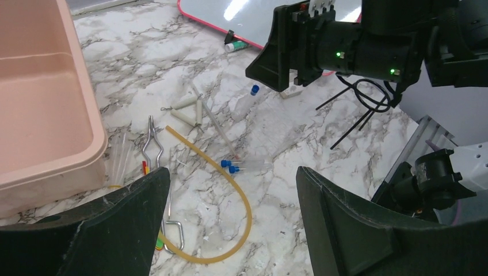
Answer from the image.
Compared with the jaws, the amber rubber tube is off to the left.
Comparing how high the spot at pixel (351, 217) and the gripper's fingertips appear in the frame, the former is lower.
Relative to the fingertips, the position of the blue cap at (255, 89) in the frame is higher.
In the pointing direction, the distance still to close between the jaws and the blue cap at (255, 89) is 0.29 m.
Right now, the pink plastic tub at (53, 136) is 0.40 m from the gripper tips.
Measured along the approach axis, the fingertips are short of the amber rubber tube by 0.02 m.
